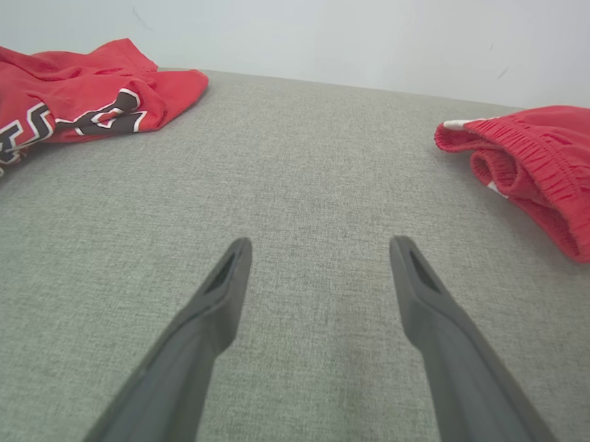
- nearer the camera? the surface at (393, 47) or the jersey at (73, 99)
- The jersey at (73, 99).
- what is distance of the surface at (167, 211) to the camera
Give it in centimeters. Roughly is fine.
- 21 cm.
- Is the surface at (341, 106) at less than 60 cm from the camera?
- Yes.
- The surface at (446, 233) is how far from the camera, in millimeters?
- 196 mm.
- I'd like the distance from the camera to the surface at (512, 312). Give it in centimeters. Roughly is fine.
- 16 cm.
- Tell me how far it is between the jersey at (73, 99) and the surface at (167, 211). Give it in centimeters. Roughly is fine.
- 15 cm.
